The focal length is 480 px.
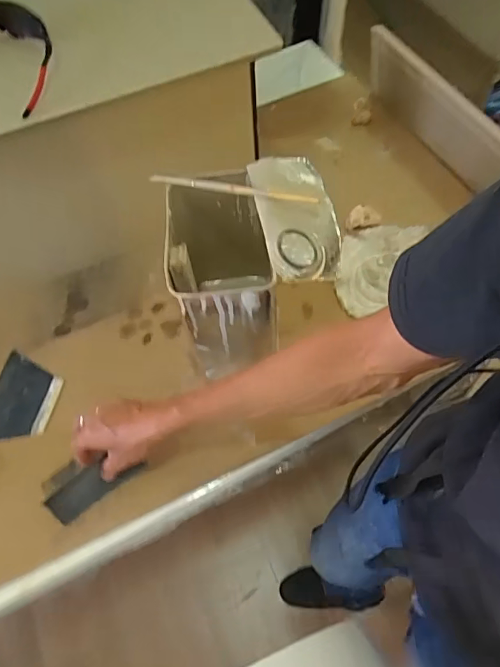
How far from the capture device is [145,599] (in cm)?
119.5

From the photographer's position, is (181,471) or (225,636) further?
(225,636)

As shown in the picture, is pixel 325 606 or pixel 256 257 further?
pixel 325 606

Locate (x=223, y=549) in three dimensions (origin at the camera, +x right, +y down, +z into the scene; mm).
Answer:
(-71, 582, 1288)

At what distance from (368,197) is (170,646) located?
1.129 metres

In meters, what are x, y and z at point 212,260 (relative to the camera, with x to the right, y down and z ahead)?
(-0.053, -0.104, 0.678)

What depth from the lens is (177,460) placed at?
62.4 cm

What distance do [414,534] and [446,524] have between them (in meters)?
0.063

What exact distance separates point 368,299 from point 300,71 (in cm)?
66.0

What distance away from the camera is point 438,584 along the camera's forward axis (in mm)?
459

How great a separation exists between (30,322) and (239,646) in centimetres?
98.3

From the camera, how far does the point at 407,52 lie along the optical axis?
0.786 meters

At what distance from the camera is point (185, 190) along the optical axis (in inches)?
21.79

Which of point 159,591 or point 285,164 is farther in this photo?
point 159,591

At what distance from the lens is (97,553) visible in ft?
1.920

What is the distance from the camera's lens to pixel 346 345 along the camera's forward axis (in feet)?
1.416

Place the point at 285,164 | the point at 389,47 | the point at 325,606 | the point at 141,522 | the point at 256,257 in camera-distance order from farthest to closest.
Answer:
the point at 325,606
the point at 389,47
the point at 256,257
the point at 141,522
the point at 285,164

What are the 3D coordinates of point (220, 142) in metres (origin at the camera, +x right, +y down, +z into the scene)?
(-0.039, -0.254, 0.635)

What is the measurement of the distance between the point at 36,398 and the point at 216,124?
0.449m

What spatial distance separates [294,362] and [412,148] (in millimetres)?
582

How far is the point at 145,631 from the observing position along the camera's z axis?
116.2cm

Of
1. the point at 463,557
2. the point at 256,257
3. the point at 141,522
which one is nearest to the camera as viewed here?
the point at 463,557

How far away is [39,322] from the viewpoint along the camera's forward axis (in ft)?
2.459
